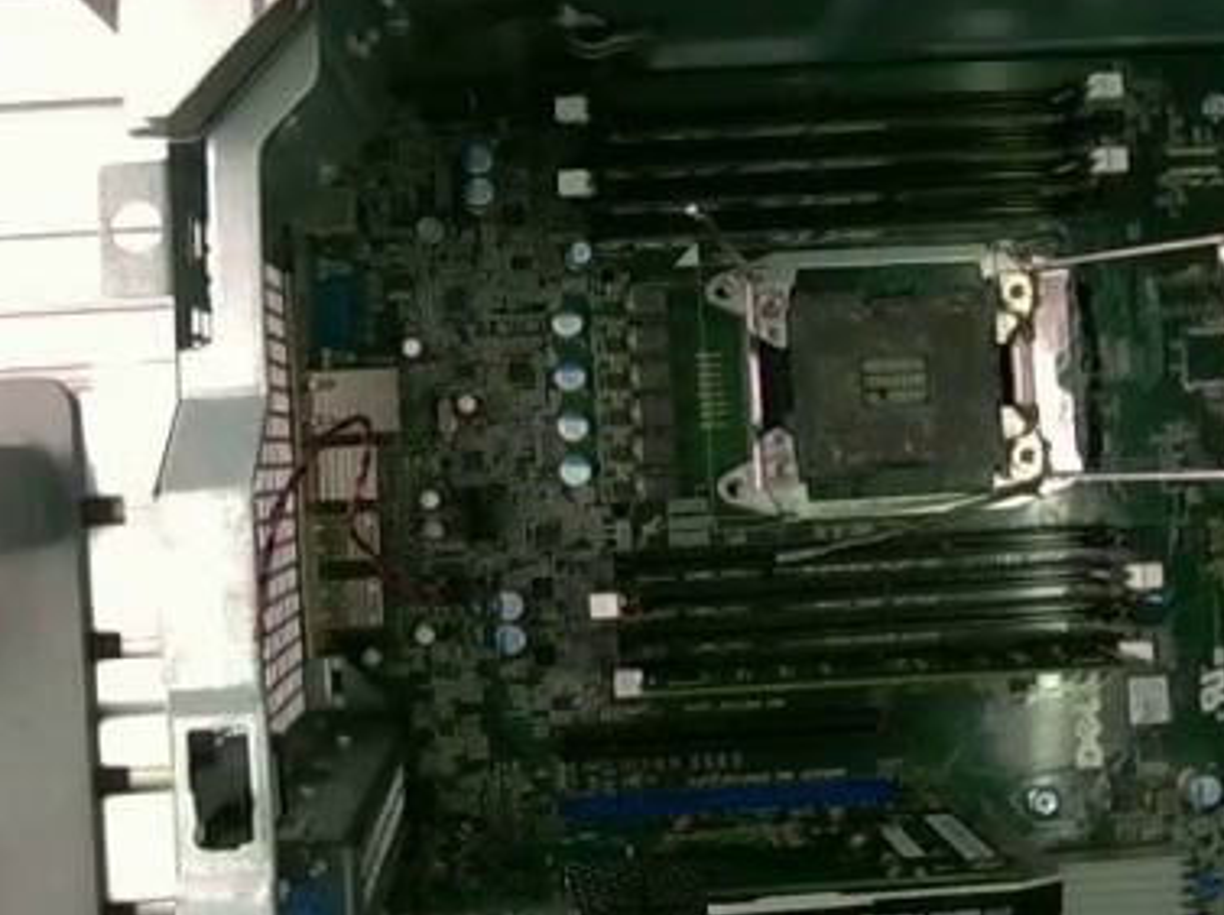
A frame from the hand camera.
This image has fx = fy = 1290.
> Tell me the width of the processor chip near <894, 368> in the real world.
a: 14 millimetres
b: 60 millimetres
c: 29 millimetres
b
